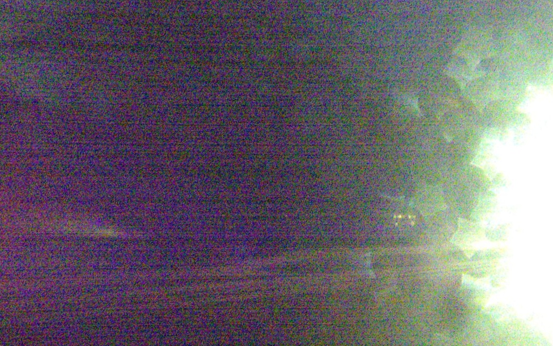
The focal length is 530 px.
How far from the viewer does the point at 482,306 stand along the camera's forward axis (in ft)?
31.5

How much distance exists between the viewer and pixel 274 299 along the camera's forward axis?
9516 mm

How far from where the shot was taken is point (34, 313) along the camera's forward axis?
20.5 feet

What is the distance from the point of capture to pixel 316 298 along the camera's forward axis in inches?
367

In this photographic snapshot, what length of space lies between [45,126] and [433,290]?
8152 millimetres

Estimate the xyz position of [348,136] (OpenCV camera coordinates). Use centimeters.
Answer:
(313, -146, 2272)

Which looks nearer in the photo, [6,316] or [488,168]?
[6,316]

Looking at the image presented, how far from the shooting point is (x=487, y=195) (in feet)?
90.4

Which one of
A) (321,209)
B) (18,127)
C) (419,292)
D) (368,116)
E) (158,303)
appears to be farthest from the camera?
(321,209)

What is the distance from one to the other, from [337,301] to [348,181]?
50.8 ft

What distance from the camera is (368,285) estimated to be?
1018cm

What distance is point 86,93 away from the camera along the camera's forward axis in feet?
35.7

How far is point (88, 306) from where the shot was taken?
20.9 feet

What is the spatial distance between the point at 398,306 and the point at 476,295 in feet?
8.87

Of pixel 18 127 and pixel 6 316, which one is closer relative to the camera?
pixel 6 316

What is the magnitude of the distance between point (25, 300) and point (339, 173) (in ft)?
63.6

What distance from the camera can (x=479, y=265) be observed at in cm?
1234

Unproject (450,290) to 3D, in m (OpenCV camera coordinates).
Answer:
(3.83, 2.47, 11.22)

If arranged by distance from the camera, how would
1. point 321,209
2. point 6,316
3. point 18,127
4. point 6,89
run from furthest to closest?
point 321,209
point 18,127
point 6,89
point 6,316

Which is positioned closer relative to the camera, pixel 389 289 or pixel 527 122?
pixel 389 289

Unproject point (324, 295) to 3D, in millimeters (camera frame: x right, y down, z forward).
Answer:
(903, 2160, 9468)

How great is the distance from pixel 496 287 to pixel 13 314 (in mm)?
10107

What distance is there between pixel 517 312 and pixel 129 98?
28.9 ft
